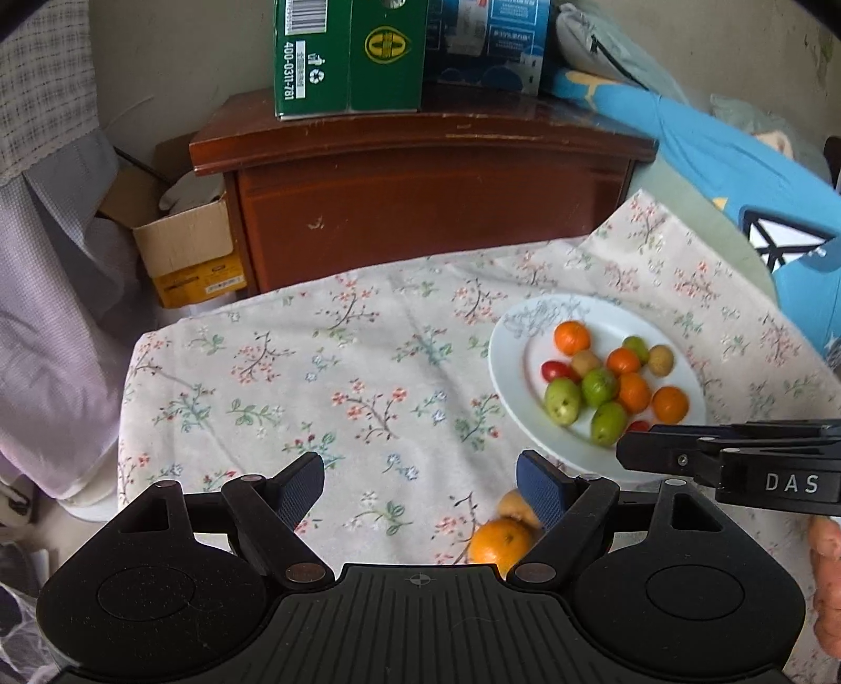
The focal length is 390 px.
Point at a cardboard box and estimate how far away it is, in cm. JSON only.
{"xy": [340, 56], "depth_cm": 21.6}
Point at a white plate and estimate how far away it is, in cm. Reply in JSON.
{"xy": [521, 340], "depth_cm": 32.5}
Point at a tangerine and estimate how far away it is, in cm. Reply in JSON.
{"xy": [571, 335], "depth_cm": 30.8}
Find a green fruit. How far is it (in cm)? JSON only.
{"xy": [562, 400], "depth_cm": 26.1}
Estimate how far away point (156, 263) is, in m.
0.385
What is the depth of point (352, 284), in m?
0.363
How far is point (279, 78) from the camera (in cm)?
21.8
